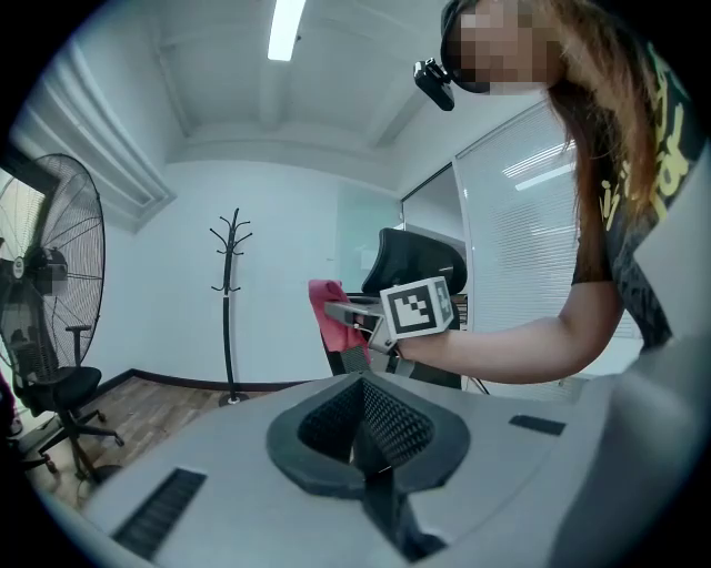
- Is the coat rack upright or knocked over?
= The coat rack is standing upright.
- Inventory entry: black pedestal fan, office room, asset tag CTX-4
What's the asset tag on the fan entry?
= The fan's asset tag is CTX-4.
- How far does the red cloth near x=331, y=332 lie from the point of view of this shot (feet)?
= 1.0
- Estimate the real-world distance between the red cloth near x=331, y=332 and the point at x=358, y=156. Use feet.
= 8.3
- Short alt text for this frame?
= Fisheye view of a person working in an office
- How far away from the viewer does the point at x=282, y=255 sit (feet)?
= 5.1
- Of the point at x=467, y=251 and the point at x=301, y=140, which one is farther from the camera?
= point at x=301, y=140
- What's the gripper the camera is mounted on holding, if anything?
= Nothing that I can see
